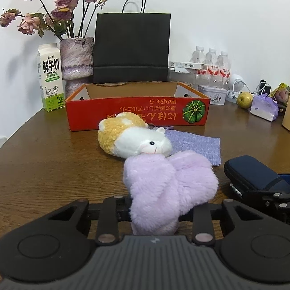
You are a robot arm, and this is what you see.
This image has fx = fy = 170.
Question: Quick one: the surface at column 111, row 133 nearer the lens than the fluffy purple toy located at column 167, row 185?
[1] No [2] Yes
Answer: 1

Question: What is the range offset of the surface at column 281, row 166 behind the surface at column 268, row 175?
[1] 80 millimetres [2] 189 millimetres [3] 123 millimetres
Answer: 1

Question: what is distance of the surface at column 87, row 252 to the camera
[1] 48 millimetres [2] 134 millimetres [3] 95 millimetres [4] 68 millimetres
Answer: 1

